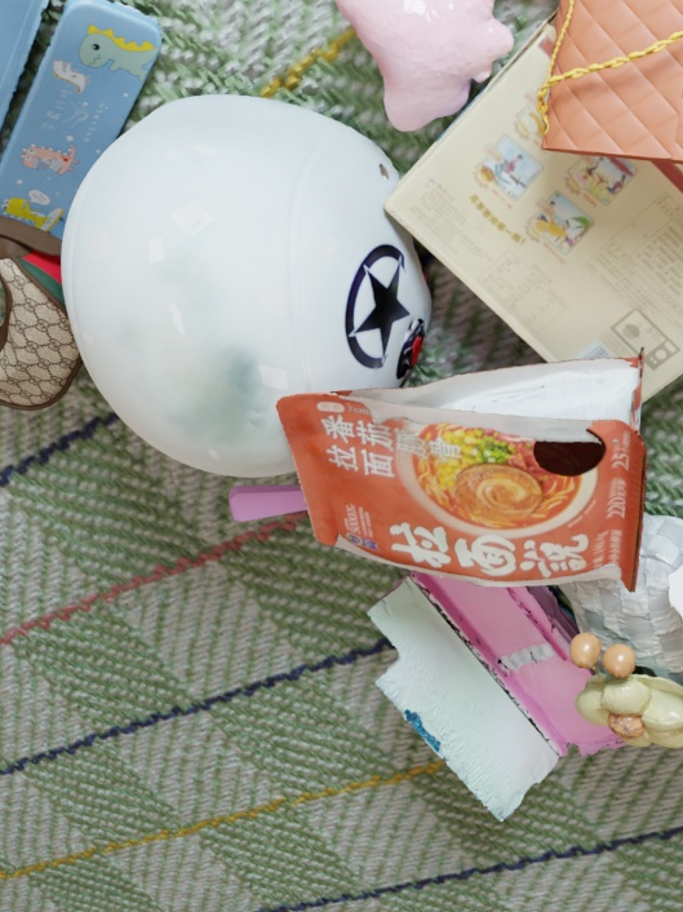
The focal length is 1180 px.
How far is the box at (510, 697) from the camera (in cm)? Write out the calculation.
Edges: (410, 576), (540, 782)
Physical size ≈ 19.7 cm
Apparent size = √((540 − 410)² + (782 − 576)²) = 244 px
Distance from the camera = focal length × physical size / apparent size = 1180 × 19.7 / 244 = 95.3 cm
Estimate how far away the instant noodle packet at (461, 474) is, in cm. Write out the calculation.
Edges: (304, 500), (646, 472)
Physical size ≈ 21.8 cm
Apparent size = √((646 − 304)² + (500 − 472)²) = 343 px
Distance from the camera = focal length × physical size / apparent size = 1180 × 21.8 / 343 = 75.0 cm
